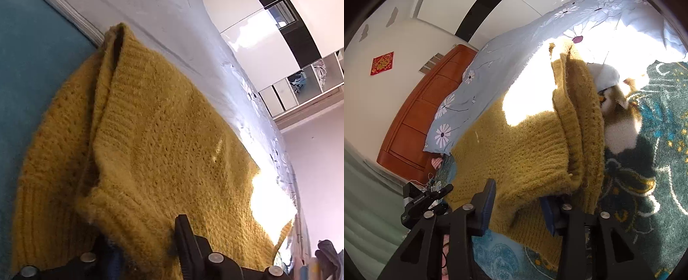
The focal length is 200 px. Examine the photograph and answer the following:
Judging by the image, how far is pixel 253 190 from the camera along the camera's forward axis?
0.267 m

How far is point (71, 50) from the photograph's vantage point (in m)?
0.159

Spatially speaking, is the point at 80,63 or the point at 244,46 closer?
the point at 80,63

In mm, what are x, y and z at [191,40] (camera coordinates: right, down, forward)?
(59, -271, 507)

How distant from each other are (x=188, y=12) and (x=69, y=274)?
99.0 cm

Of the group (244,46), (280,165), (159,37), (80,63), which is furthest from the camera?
(244,46)

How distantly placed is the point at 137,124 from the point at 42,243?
0.331 ft

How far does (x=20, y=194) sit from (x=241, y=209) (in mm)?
224

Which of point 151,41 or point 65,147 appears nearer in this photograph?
point 65,147

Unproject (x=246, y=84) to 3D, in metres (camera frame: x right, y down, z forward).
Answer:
(0.405, -0.304, 1.026)

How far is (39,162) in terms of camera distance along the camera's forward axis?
0.303ft

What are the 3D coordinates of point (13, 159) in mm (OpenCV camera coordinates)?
(-84, 8, 85)

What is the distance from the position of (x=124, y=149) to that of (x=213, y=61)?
0.527 meters

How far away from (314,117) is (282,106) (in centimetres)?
169.6

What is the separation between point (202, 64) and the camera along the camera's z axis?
1.487ft

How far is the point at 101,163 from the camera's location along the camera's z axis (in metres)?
0.102

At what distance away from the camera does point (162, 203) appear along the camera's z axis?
0.136m

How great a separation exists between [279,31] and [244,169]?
177.9 centimetres

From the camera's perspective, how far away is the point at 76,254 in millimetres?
83

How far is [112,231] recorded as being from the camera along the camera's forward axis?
3.15 inches

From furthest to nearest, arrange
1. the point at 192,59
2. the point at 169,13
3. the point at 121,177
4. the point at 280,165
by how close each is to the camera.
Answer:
1. the point at 280,165
2. the point at 169,13
3. the point at 192,59
4. the point at 121,177

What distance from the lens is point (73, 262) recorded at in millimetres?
62
